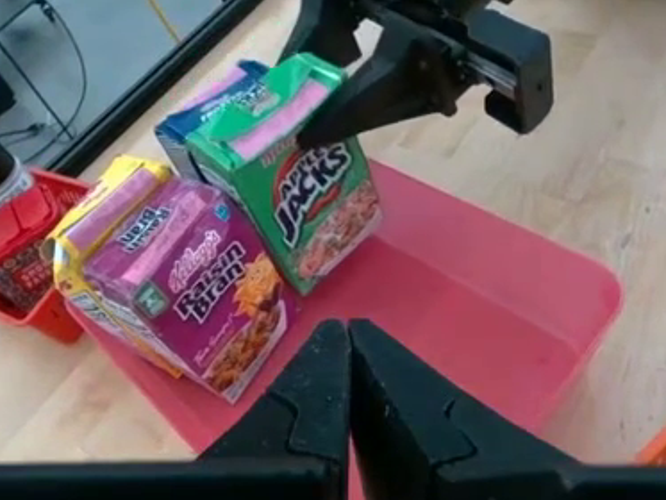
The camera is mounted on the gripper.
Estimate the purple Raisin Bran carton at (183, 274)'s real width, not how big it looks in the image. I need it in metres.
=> About 0.075m
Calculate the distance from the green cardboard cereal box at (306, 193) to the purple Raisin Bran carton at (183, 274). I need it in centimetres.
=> About 7.6cm
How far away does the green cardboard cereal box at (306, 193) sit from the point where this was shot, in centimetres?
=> About 30.1cm
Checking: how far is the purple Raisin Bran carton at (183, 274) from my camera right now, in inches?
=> About 10.8in
